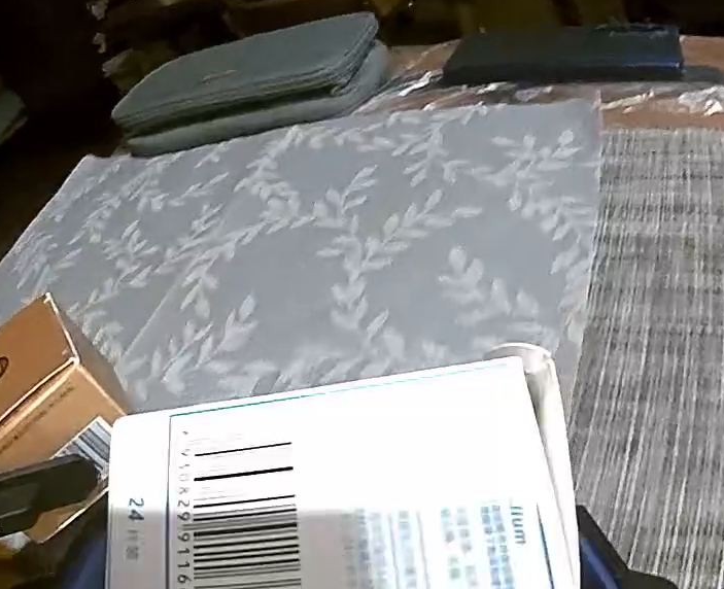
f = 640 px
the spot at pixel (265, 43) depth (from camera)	47 cm
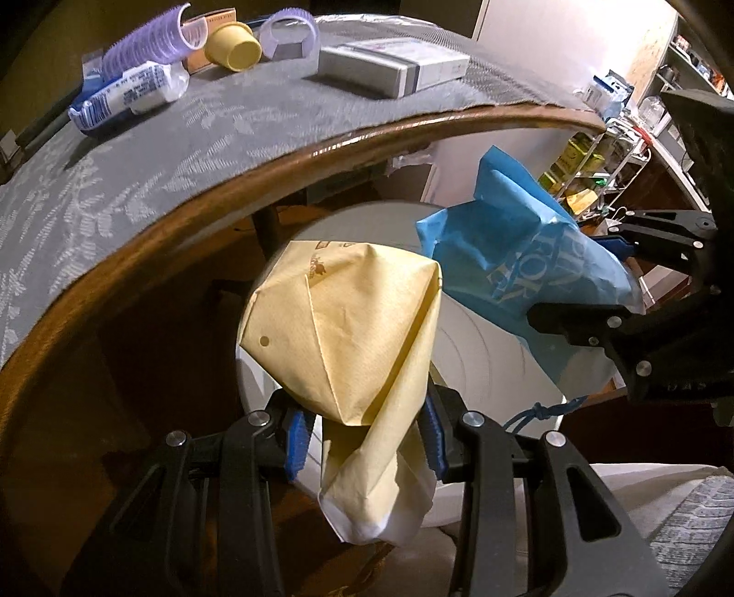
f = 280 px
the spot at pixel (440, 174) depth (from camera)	61 cm
